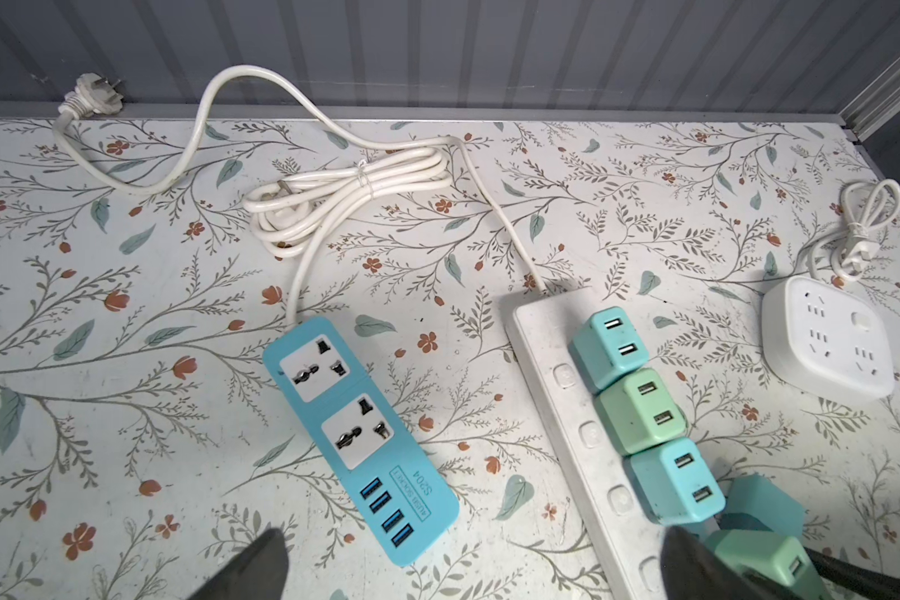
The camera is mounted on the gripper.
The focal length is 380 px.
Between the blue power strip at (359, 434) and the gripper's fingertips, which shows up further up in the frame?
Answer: the blue power strip at (359, 434)
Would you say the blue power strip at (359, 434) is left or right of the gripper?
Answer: left
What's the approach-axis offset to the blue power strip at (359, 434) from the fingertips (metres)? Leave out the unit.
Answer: 0.126
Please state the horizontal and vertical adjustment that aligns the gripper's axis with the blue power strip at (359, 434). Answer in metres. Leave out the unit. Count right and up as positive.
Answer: -0.069, -0.071
